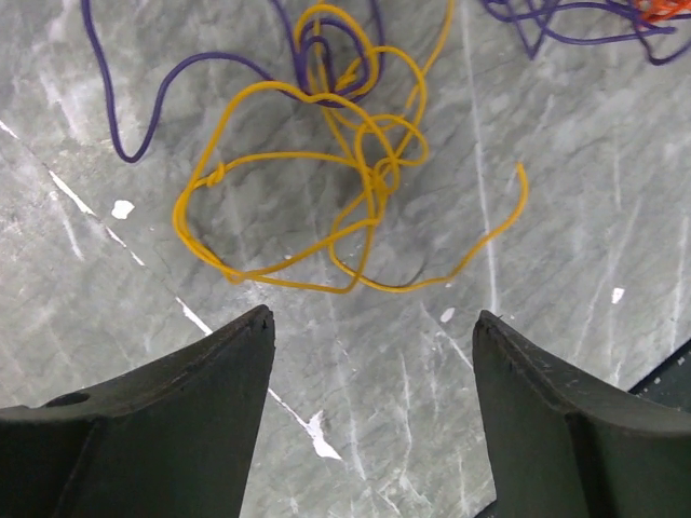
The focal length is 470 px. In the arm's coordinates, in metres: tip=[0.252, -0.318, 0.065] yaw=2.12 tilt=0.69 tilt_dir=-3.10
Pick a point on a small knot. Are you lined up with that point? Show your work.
Small knot: pixel (217, 175)
Spot straight below the gripper: (332, 269)
Error right in the picture ≈ -0.042 m
Error up in the picture ≈ 0.041 m
Picture right, in the arm's axes = (cos(yaw), sin(yaw)) = (cos(2.12), sin(2.12)) = (-0.522, 0.853)
Picture up, in the arm's axes = (-sin(yaw), cos(yaw)) = (-0.853, -0.522)
Move = error right · picture right + error up · picture up = -0.042 · (-0.522, 0.853) + 0.041 · (-0.853, -0.522) = (-0.013, -0.057) m
Goal = tip + move = (0.252, -0.318) + (-0.013, -0.057) = (0.239, -0.375) m
Distance to move = √((-0.013)² + (-0.057)²) = 0.058 m
Lined up (within 0.02 m)? 0.058 ≥ 0.02, so no
